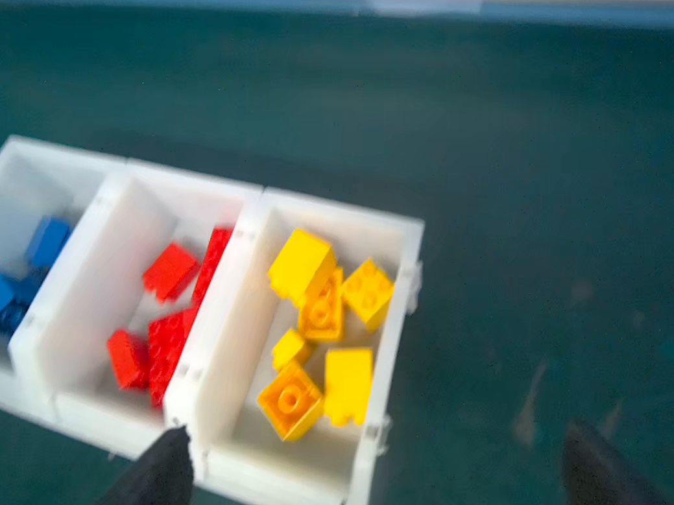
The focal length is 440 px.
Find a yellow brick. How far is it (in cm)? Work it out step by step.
Pixel: (370, 288)
Edge pixels: (354, 311), (388, 278)
Span in pixels = √((388 − 354)² + (311 − 278)²) = 47 px
Actual span ≈ 3.4 cm
Distance from the camera = focal length × actual span / span in pixels = 440 × 3.4 / 47 = 31.8 cm
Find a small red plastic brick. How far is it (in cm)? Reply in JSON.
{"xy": [166, 280], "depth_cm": 36.5}
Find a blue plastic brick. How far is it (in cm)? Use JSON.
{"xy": [49, 239], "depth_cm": 38.7}
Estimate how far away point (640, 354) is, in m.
0.32
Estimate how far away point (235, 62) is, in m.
0.50
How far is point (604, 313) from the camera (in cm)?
33.5
